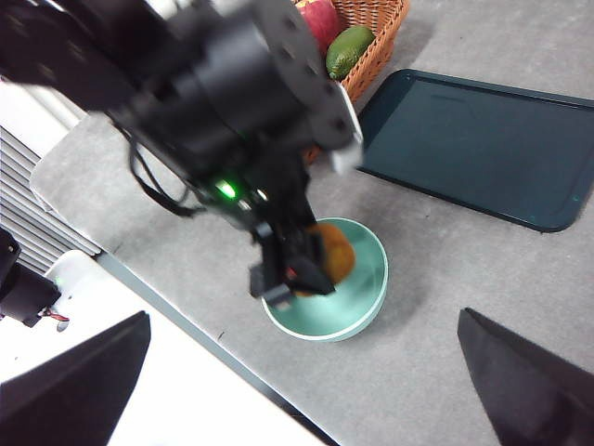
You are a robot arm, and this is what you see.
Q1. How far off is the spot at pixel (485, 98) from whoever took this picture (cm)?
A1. 48.4 cm

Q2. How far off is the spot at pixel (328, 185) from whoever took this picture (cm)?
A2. 50.0 cm

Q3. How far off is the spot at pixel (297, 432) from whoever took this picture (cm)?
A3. 36.6 cm

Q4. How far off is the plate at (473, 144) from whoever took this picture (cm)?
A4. 45.7 cm

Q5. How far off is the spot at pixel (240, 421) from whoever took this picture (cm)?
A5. 38.7 cm

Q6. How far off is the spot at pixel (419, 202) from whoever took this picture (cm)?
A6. 44.5 cm

